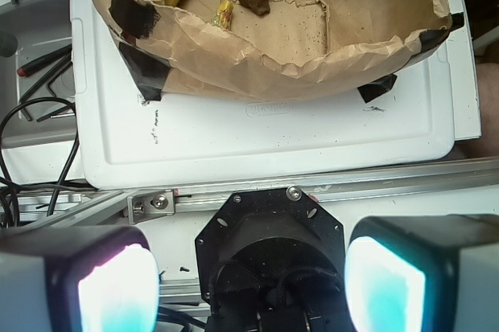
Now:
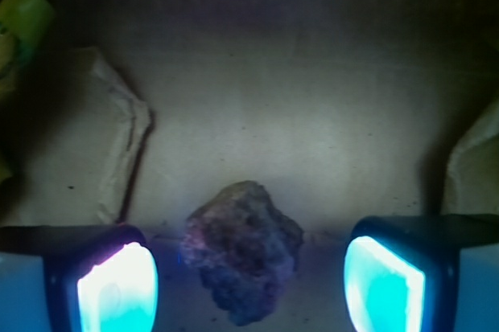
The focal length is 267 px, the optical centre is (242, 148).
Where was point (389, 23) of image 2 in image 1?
out of view
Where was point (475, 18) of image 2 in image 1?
out of view
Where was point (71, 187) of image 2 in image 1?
out of view
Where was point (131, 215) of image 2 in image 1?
out of view
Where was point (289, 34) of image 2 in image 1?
out of view
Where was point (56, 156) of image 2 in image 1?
out of view
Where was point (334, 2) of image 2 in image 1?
out of view
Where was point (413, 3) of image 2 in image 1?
out of view
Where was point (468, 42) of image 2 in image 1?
out of view
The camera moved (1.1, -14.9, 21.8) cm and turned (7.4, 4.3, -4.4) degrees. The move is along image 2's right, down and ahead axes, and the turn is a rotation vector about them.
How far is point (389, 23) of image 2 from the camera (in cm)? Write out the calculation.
In image 1: out of view, so can't triangulate
Depth ~ 8.9 cm
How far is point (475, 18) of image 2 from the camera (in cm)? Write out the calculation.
In image 1: out of view, so can't triangulate
Depth ~ 8.5 cm
